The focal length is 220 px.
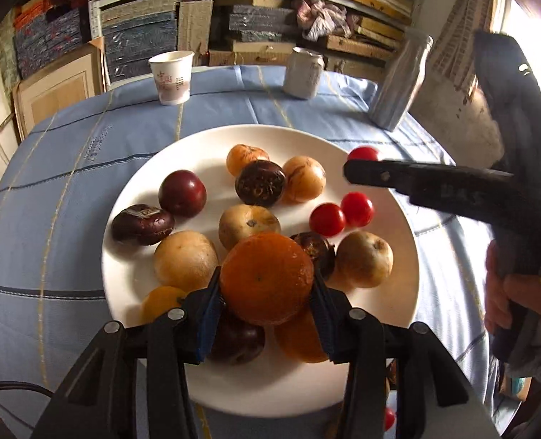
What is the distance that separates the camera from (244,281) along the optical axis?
0.098 m

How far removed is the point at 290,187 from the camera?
0.190 meters

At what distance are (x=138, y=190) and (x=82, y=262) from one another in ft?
0.297

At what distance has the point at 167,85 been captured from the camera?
0.269 metres

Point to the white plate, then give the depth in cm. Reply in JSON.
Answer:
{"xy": [405, 233], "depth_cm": 17.5}

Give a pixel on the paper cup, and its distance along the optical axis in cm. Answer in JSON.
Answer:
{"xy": [171, 77], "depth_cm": 25.9}

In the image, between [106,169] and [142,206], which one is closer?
[142,206]

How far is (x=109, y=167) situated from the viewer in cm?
21.1

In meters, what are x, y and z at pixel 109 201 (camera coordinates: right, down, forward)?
(-0.168, -0.019, 0.186)

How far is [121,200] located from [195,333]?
0.429 feet

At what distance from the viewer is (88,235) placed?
16.1cm

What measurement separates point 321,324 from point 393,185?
91 mm

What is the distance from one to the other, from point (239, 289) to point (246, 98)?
1.104 feet

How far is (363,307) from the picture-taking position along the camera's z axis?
0.156 m

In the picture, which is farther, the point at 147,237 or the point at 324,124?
the point at 324,124

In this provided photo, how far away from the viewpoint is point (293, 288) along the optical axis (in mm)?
98

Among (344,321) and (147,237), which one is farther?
(147,237)

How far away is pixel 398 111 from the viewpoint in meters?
0.322

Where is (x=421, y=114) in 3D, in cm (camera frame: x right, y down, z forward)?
(108.1, -74.3, 117.2)
